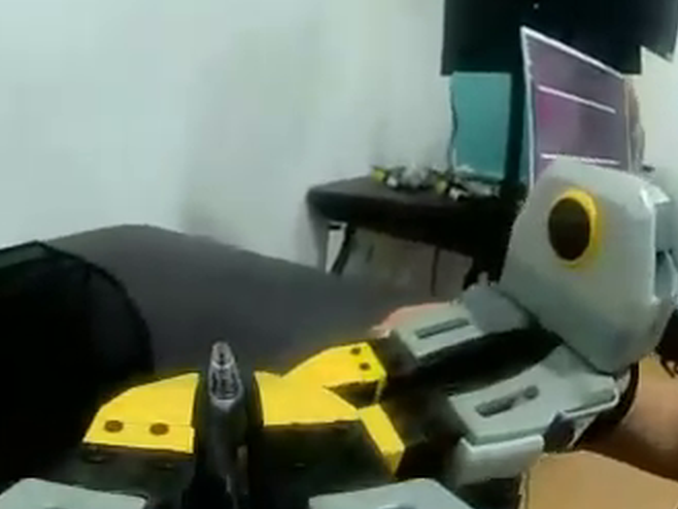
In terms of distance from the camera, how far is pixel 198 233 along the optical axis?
920mm

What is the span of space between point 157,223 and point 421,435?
0.787 m

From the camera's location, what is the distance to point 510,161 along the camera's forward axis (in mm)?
911

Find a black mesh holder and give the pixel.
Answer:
(31, 326)

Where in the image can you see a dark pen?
(223, 398)

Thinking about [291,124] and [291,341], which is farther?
[291,124]

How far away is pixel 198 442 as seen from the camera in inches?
3.18

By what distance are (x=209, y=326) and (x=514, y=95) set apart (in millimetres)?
796

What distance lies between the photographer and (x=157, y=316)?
1.395ft

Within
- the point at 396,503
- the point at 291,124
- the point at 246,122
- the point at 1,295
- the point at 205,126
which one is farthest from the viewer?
the point at 291,124

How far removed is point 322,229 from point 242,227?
405 mm

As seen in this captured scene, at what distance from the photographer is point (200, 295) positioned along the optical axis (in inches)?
19.29

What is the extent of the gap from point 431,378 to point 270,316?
0.324 metres

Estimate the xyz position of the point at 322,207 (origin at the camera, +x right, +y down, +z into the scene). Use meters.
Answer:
(-0.052, -0.149, 1.371)

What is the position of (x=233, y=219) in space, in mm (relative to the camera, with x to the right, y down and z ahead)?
(-250, -83, 1019)

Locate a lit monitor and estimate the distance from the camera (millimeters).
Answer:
(578, 110), 516 millimeters

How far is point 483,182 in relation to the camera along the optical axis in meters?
1.000

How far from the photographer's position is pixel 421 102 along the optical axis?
2072 mm

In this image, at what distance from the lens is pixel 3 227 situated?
0.509 meters
